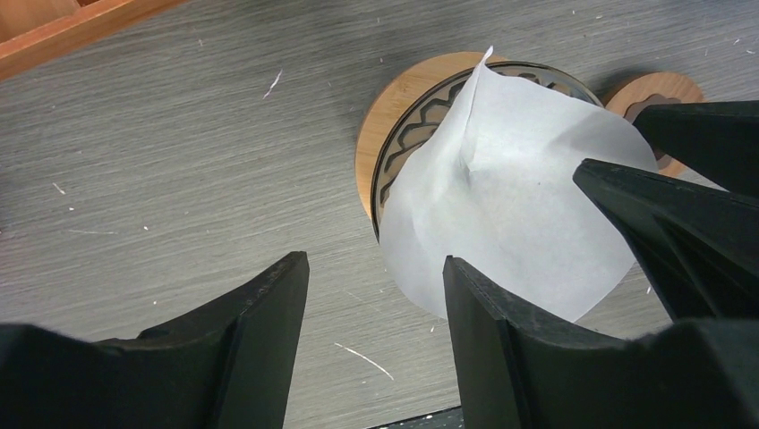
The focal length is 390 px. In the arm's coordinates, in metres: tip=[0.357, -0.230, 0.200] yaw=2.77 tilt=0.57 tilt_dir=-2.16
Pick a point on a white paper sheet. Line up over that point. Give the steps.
White paper sheet: pixel (489, 206)
Going straight down, the gripper lands at: (346, 170)
Offset right in the picture ≈ 0.056 m
Offset up in the picture ≈ 0.014 m (measured parallel to the ground, though from here the point appears below the landing spot)
Picture right, in the arm's axes = (cos(yaw), sin(yaw)) = (cos(2.77), sin(2.77)) = (-0.932, 0.363)
Picture up, in the arm's axes = (-sin(yaw), cos(yaw)) = (-0.363, -0.932)
Move = offset right · picture right + offset up · picture up = 0.056 · (-0.932, 0.363) + 0.014 · (-0.363, -0.932) = (-0.057, 0.007) m
Target = tip + move = (0.357, -0.230) + (-0.057, 0.007) = (0.300, -0.223) m
Length of the move = √((-0.057)² + 0.007²) = 0.057 m
Lined up before the move (within 0.02 m)? 0.057 ≥ 0.02, so no
